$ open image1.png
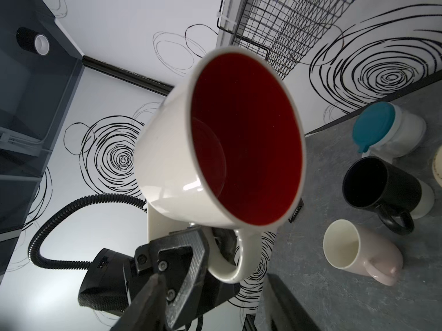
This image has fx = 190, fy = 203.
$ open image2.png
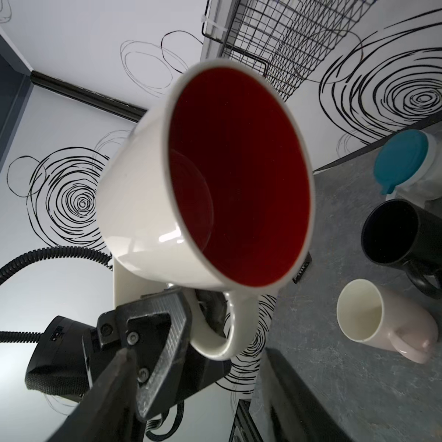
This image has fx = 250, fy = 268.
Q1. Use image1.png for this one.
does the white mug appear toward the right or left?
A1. Right.

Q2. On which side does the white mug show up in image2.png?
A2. Right.

